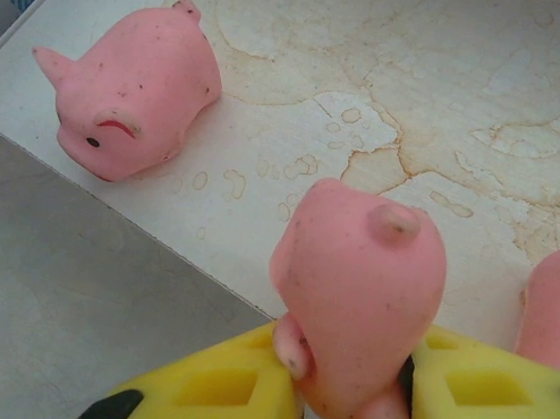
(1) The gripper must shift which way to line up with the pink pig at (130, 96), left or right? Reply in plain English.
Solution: To bring the tool in line with the pink pig at (130, 96), nudge it left.
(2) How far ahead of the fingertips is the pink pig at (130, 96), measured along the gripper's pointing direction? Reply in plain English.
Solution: Moving straight along its axis, the tool tip reaches the level of the pink pig at (130, 96) after 0.034 m.
